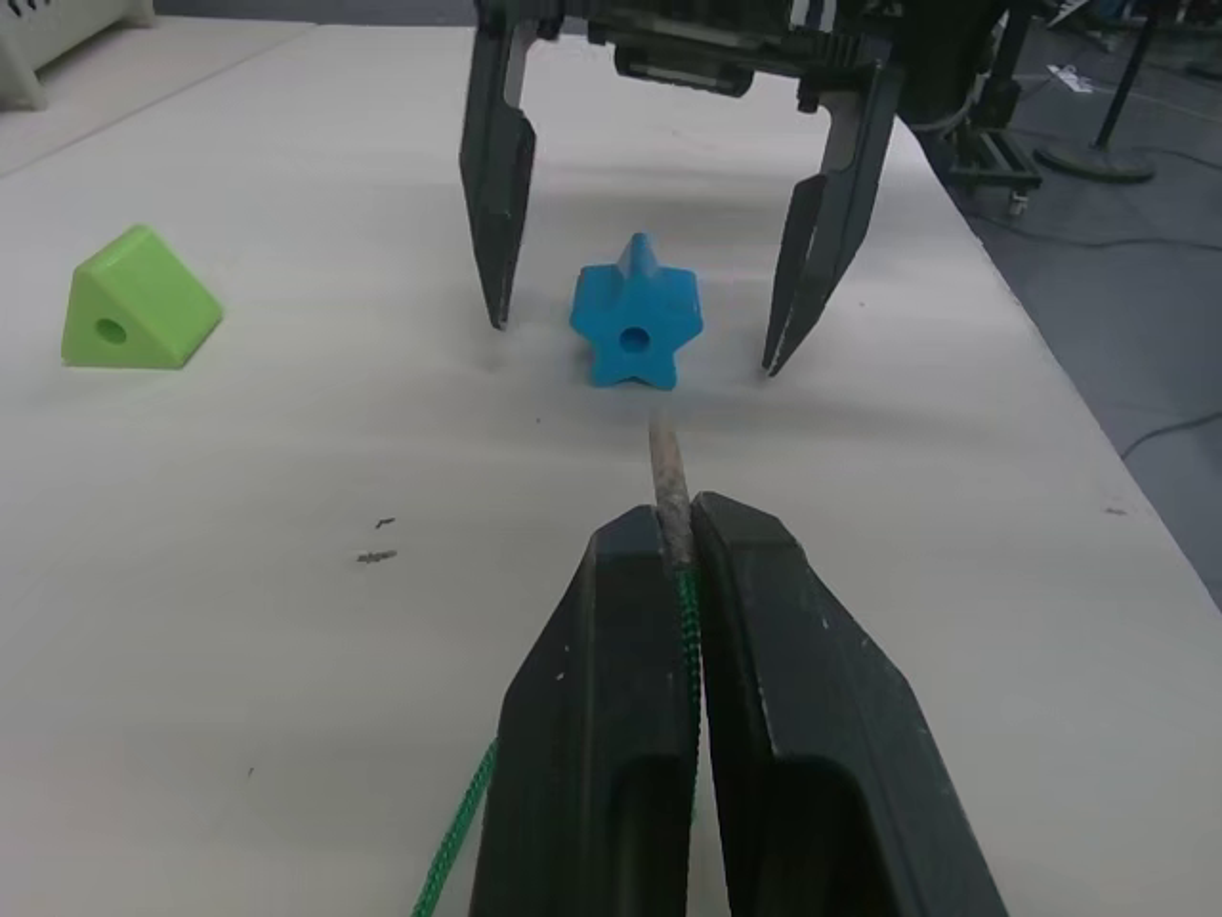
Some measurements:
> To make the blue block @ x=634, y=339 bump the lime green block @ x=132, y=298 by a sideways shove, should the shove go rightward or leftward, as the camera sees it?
leftward
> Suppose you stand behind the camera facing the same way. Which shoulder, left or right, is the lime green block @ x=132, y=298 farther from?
right
